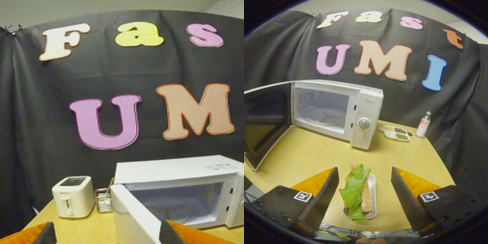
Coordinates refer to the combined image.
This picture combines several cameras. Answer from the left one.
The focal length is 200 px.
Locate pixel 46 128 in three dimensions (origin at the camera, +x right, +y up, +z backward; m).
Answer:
(-0.344, -0.025, -0.855)

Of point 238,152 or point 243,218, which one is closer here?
point 243,218

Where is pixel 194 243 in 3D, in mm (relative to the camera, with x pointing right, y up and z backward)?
(47, -81, -93)

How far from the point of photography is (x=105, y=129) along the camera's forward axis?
852mm

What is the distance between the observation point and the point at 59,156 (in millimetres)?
849

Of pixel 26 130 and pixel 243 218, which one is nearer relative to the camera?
pixel 243 218

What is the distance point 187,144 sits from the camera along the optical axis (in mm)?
836

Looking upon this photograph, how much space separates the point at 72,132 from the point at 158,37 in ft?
2.185

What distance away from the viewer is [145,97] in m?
0.857

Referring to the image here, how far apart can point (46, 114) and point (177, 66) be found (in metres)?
0.646

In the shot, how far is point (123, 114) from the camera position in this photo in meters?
0.852

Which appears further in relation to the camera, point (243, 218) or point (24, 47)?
point (24, 47)

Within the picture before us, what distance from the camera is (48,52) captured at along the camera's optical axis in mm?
883

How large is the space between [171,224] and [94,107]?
76.2 centimetres

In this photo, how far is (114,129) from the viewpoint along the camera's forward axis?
0.852 meters

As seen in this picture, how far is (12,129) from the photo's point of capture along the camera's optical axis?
0.837m

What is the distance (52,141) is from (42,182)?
0.229 m
